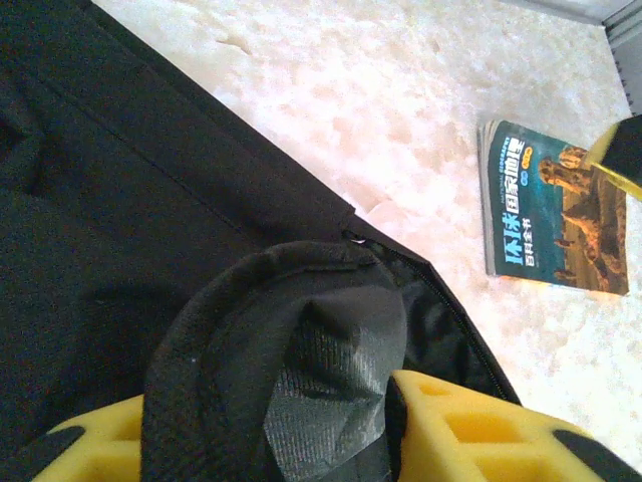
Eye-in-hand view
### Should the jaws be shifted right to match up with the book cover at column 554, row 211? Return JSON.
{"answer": true}

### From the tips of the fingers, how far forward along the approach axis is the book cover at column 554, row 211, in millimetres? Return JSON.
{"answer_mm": 335}

